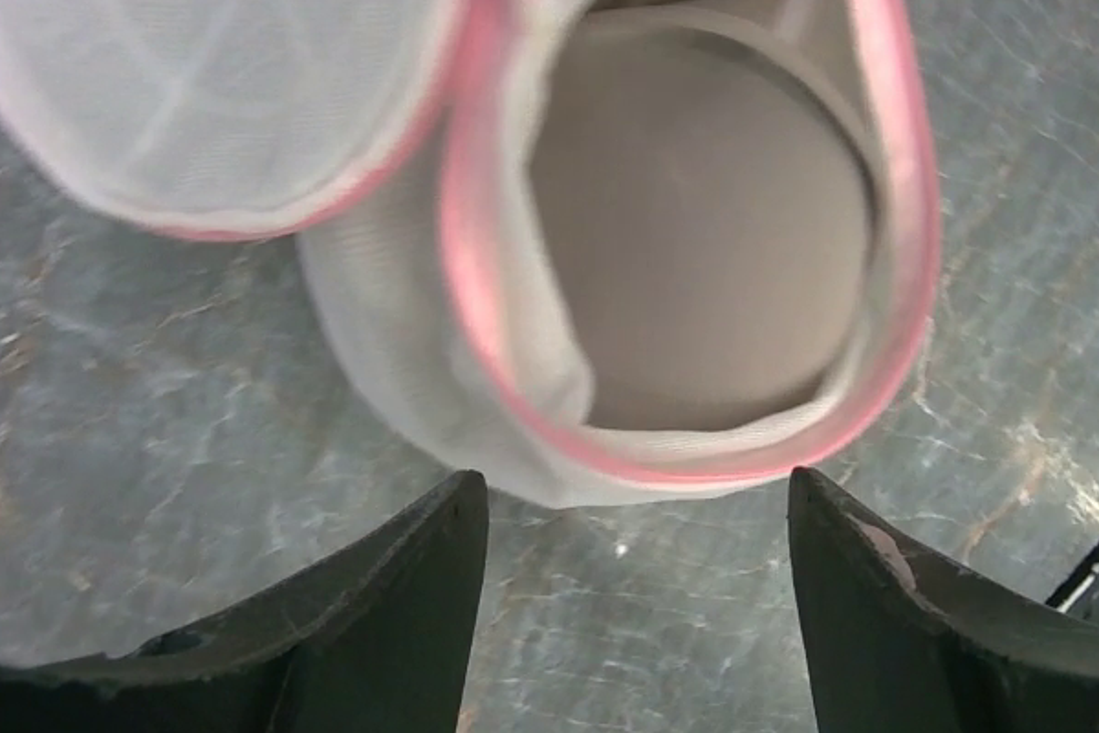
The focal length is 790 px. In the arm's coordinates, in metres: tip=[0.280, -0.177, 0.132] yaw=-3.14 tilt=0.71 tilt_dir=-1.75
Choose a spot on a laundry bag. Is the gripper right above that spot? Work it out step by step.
Laundry bag: pixel (581, 145)
Going straight down, the gripper lands at: (604, 425)
Offset right in the image ≈ -0.004 m
Offset up in the image ≈ 0.068 m
Image right, in the arm's axes = (cos(yaw), sin(yaw)) = (cos(-3.14), sin(-3.14)) = (-1.000, -0.002)
Image up, in the arm's axes = (-sin(yaw), cos(yaw)) = (0.002, -1.000)
Move = offset right × image right + offset up × image up = -0.004 × (-1.000, -0.002) + 0.068 × (0.002, -1.000) = (0.004, -0.068) m
Goal = tip + move = (0.280, -0.177) + (0.004, -0.068) = (0.284, -0.245) m
Distance to move = √(0.004² + (-0.068)²) = 0.068 m
Lined up (within 0.02 m)? 0.068 ≥ 0.02, so no
